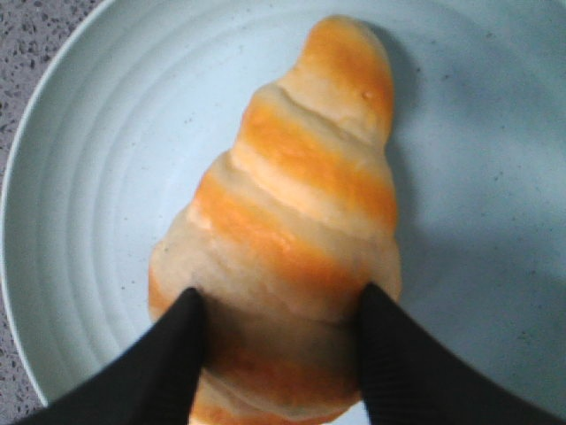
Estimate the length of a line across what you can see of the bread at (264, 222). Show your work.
Actual size ≈ 6.1 cm
Endpoints: (171, 226), (396, 217)
Size in pixels = √((396 − 171)² + (226 − 217)²) = 225 px
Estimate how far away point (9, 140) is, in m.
0.158
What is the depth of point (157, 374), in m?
0.083
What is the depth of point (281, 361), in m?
0.100
